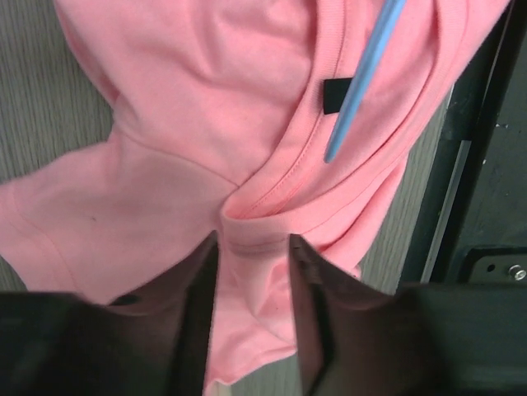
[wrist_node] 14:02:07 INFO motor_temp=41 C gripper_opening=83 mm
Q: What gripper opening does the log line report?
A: The log line reports a gripper opening of 83 mm.
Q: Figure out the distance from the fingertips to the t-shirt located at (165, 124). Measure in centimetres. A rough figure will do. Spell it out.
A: Seven centimetres
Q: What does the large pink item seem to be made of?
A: Soft fabric
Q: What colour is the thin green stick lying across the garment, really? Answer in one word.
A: Blue
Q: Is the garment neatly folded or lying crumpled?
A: It is lying crumpled.
